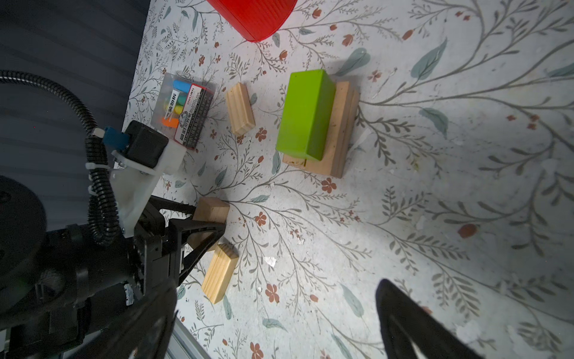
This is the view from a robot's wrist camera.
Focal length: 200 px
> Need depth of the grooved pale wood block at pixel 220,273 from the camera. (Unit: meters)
0.241 meters from the camera.
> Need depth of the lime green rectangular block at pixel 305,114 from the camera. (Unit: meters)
0.151 meters from the camera.
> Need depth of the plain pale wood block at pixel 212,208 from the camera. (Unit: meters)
0.241 meters from the camera.
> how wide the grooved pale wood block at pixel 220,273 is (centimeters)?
3.3 centimeters or so.
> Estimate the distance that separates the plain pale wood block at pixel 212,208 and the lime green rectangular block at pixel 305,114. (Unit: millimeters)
That's roughly 156 millimeters.
